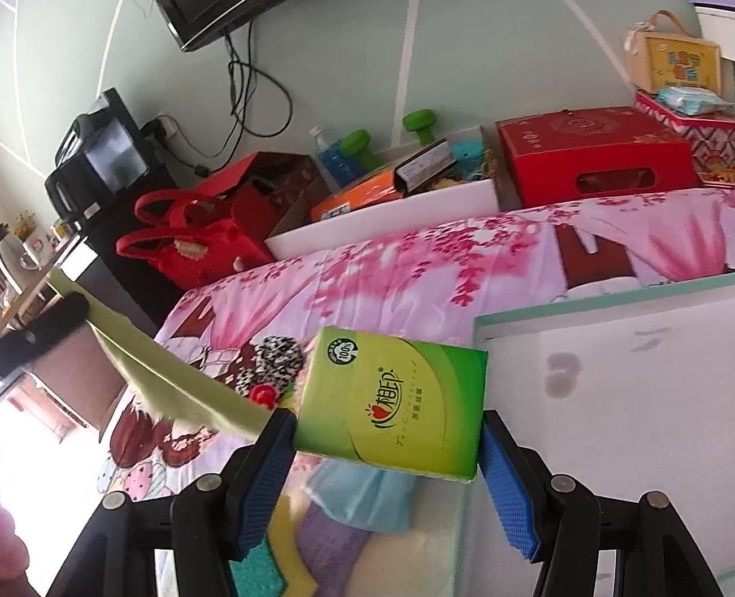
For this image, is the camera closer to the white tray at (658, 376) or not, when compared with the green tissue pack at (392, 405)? no
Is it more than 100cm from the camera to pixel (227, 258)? no
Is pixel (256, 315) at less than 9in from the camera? no
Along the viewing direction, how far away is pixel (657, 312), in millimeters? 224
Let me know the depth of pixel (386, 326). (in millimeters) 369
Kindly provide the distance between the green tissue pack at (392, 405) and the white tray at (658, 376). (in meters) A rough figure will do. 0.23
